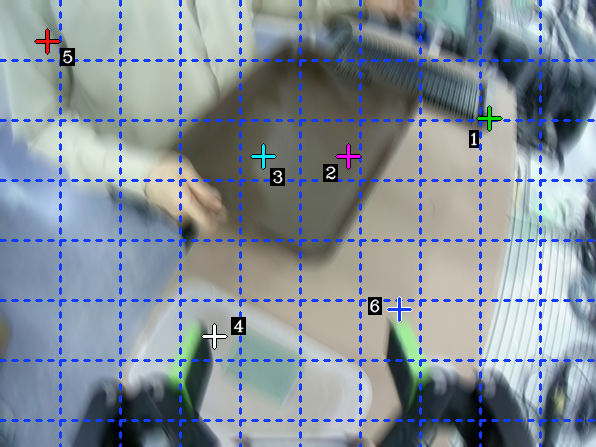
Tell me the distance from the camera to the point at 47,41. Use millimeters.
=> 329
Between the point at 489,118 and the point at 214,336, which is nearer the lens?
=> point at 214,336
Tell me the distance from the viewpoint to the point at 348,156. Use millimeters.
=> 530
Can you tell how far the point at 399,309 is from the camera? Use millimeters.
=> 576
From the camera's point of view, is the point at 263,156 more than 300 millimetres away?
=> Yes.
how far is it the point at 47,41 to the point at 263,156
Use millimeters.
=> 392
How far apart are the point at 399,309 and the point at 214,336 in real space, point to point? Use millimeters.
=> 330
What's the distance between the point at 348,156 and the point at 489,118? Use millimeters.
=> 468
